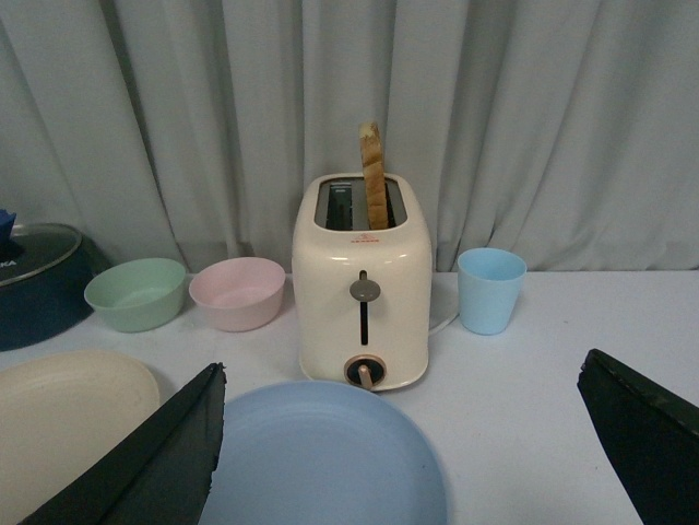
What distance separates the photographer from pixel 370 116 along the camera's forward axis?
491 millimetres

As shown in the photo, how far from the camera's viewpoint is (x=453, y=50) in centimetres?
43.5

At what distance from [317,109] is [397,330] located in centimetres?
25.7

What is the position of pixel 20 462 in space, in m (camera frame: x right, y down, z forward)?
(-0.282, 0.166, 0.369)

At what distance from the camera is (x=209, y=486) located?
0.289 feet

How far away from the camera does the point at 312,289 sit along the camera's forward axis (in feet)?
1.230

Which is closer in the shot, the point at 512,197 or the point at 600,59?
the point at 600,59

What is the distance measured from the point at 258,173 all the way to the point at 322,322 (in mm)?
227

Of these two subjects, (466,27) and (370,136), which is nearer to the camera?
(370,136)

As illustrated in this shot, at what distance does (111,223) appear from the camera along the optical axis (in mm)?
569

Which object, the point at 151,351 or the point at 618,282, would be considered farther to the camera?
the point at 618,282

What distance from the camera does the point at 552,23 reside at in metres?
0.433

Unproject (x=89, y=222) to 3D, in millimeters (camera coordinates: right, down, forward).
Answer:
(-342, -59, 565)

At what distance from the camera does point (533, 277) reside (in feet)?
2.017

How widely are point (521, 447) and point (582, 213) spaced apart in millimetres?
331

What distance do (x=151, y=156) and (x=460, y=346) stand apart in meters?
0.434

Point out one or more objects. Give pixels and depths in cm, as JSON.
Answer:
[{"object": "light blue plate", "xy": [318, 461], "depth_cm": 36.2}, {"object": "cream plate", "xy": [66, 420], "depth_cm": 40.5}]

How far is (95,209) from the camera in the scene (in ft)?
1.818
